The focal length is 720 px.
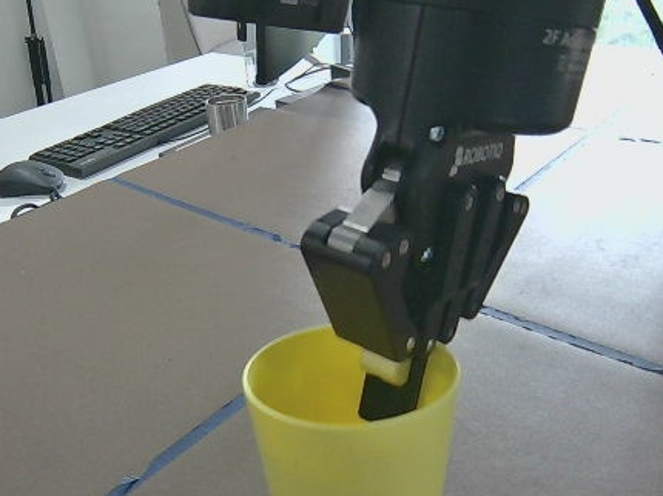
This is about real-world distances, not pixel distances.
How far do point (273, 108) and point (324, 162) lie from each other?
24.1 cm

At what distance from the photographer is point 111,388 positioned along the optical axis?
478mm

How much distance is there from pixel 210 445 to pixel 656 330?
1.029ft

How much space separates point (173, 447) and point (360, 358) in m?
0.198

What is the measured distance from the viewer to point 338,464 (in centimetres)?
23.7

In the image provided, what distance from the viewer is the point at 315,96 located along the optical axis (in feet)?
3.478

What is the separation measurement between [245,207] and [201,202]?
0.175ft

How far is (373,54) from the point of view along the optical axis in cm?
21.9

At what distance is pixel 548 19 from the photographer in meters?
0.204

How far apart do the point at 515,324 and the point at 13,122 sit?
1.095m

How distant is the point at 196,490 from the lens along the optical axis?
1.297 feet

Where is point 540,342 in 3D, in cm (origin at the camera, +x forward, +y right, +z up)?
(50.2, 14.3, -6.5)

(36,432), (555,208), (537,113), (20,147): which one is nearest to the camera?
(537,113)

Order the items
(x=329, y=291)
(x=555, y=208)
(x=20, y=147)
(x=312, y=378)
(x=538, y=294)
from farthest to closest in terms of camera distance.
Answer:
1. (x=20, y=147)
2. (x=555, y=208)
3. (x=538, y=294)
4. (x=312, y=378)
5. (x=329, y=291)

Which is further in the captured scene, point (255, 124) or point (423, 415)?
point (255, 124)

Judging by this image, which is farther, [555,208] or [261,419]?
[555,208]

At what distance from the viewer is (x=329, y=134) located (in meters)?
0.908

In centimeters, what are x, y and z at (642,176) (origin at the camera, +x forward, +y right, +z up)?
(73.8, 30.8, 7.1)

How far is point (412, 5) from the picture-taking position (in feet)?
0.679

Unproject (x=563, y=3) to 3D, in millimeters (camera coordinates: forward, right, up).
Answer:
(203, 63, 67)

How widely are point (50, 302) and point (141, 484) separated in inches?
9.42

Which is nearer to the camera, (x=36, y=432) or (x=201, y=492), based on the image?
(x=201, y=492)

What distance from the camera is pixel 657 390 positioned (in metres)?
0.453
